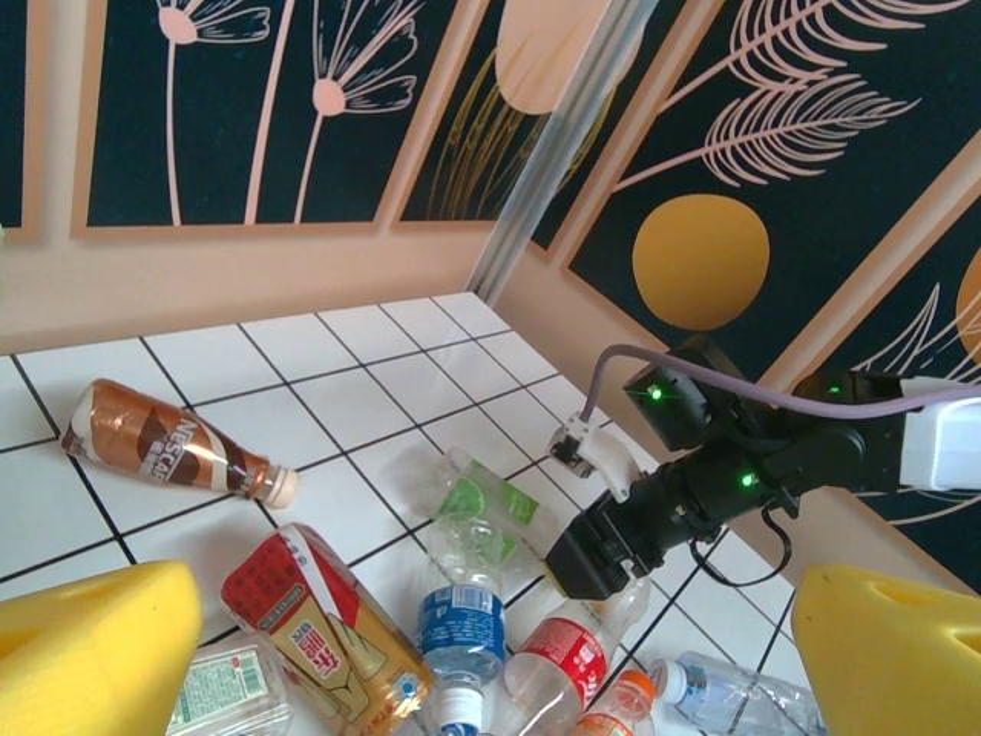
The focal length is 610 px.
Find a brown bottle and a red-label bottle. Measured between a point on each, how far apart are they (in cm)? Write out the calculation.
Brown bottle: at (161, 442), depth: about 42.8 cm
Red-label bottle: at (564, 657), depth: about 42.7 cm
Difference in the image plane: about 32.4 cm
Depth difference = 42.8 - 42.7 = 0.1 cm
Distance = sqrt(difference in the image plane^2 + depth difference^2) = sqrt(32.4^2 + 0.1^2) = 32.4 cm
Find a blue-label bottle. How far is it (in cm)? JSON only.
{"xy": [457, 621], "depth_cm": 41.5}
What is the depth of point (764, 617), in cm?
65.5
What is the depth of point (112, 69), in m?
0.417
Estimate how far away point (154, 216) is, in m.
0.510
